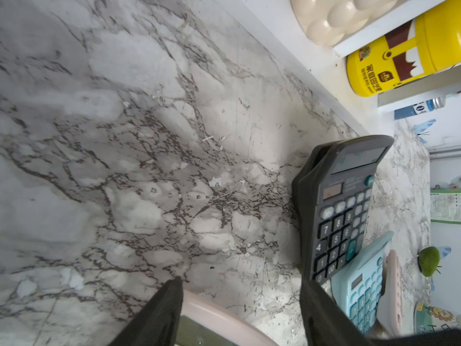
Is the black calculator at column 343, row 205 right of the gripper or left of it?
Right.

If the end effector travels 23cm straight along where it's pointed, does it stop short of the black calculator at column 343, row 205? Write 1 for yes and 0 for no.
0

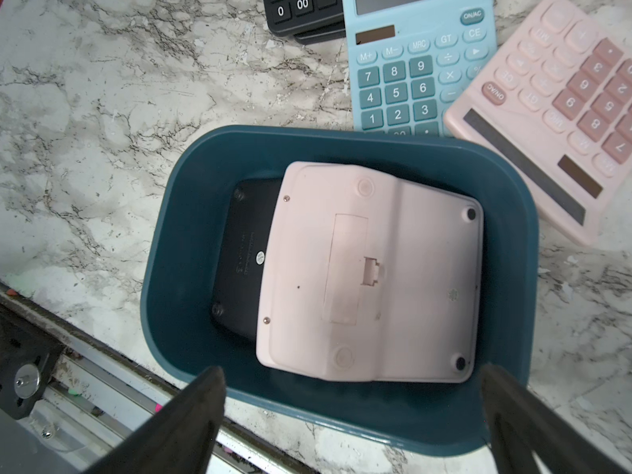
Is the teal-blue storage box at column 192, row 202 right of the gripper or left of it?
Left.

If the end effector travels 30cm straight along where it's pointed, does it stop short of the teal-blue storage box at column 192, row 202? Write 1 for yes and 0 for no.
0

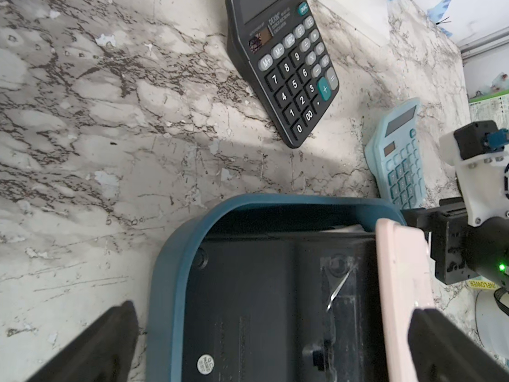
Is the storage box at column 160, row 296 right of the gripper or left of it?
Left.

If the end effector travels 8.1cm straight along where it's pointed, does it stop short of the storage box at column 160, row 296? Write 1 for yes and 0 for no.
0

